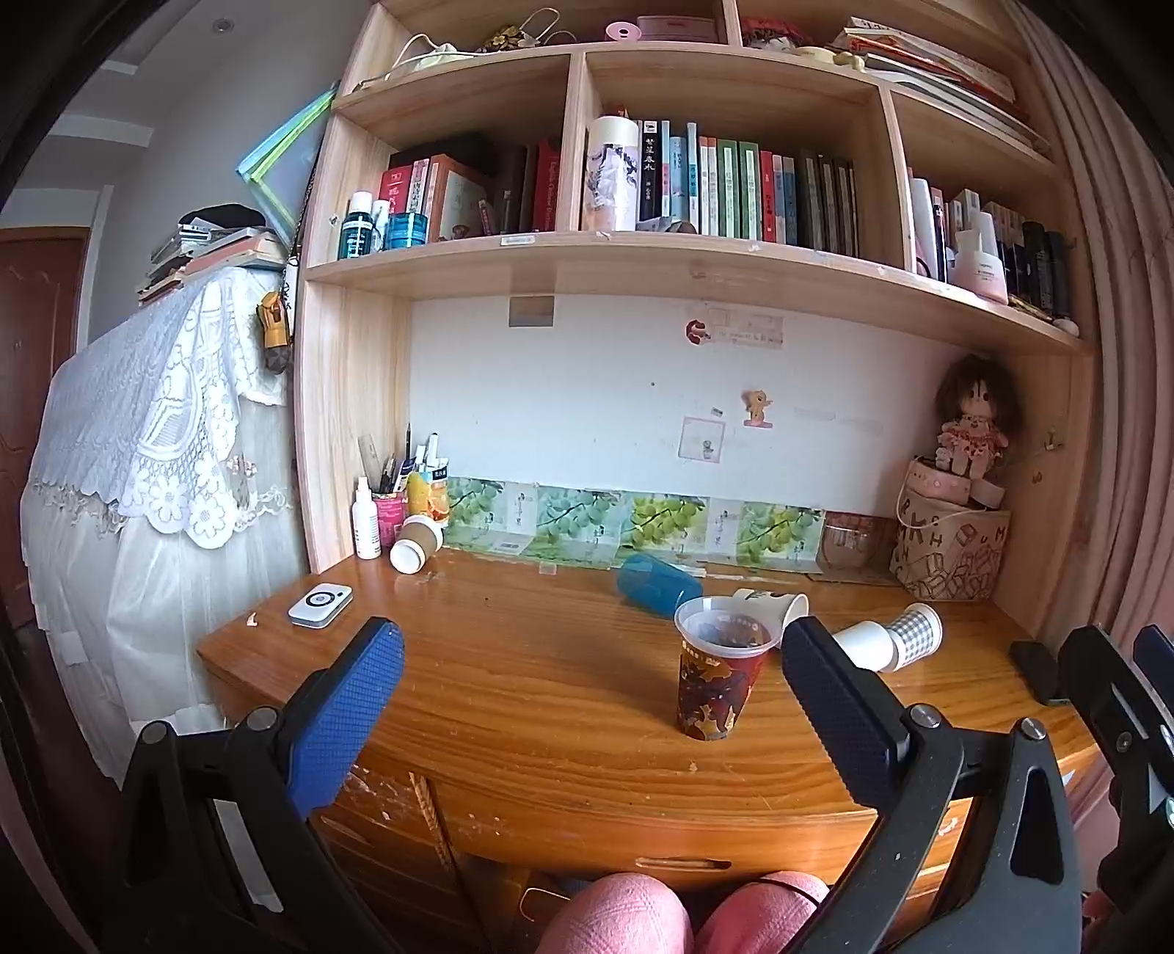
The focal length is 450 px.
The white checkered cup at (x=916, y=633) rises 6.6 cm from the tabletop.
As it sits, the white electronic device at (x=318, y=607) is 1.8 cm tall.
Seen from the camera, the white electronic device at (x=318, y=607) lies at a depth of 48.2 cm.
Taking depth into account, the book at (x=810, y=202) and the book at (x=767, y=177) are 7.1 cm apart.
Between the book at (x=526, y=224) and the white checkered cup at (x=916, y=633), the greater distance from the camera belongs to the book.
